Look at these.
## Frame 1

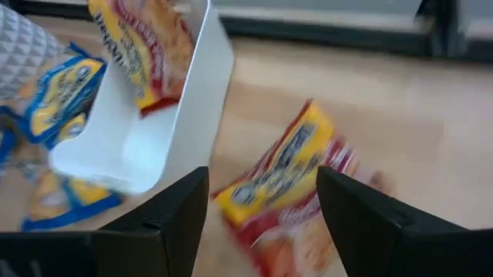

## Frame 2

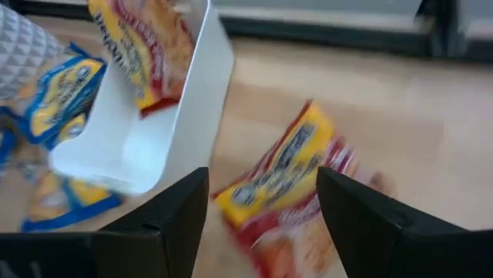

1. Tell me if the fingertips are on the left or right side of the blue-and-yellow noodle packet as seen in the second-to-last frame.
right
